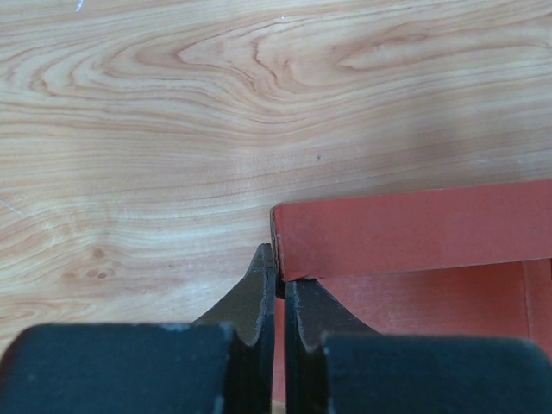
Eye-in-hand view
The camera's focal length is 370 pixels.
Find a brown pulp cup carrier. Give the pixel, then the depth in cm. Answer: not in frame
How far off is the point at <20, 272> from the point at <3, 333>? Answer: approximately 3.3 cm
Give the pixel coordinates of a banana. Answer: not in this picture
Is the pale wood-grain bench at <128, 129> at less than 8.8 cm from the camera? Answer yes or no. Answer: no
